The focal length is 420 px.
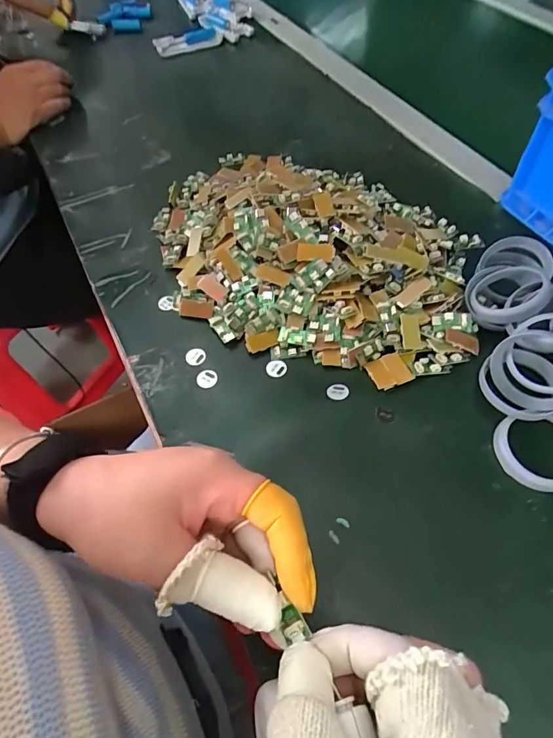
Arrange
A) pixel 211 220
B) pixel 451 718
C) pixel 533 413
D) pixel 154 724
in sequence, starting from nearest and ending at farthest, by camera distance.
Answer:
pixel 451 718, pixel 154 724, pixel 533 413, pixel 211 220

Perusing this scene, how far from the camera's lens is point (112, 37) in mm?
815

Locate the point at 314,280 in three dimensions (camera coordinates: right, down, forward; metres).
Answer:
(0.033, -0.076, 0.363)

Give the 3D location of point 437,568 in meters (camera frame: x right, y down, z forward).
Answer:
(0.105, 0.130, 0.275)

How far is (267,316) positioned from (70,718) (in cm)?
27.8

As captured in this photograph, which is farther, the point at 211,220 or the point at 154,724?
the point at 211,220

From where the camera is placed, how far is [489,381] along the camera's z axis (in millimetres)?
329

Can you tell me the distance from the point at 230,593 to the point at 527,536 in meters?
0.209

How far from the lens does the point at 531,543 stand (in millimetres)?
277

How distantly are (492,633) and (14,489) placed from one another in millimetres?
281

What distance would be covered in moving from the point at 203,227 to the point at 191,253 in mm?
29

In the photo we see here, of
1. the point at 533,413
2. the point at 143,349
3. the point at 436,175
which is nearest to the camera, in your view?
the point at 533,413

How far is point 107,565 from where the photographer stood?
196 millimetres

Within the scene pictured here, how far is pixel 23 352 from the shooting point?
83.1 cm

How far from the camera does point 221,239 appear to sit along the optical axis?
1.311 ft

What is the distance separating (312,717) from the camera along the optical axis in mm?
148

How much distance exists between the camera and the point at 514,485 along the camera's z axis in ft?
0.970

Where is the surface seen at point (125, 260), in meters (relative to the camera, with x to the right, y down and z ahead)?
(-0.149, -0.107, 0.417)

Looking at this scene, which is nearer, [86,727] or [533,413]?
[86,727]

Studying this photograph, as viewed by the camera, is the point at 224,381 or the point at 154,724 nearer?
the point at 154,724

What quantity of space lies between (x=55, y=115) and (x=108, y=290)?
1.239 ft

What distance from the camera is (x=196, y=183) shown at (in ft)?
1.579

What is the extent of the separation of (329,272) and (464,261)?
0.154 metres
